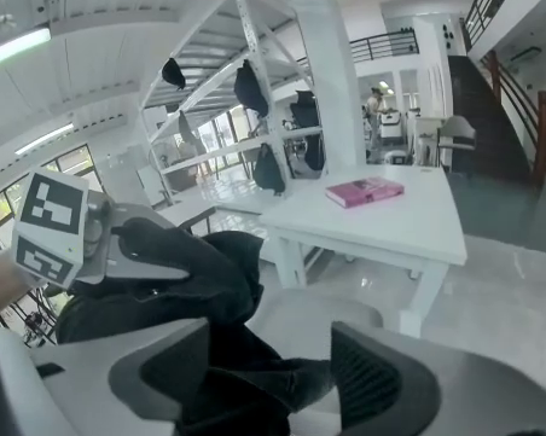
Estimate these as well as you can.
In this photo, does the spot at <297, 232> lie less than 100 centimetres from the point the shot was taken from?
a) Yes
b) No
a
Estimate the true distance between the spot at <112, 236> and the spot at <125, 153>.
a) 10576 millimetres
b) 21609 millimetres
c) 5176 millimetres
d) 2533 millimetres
c
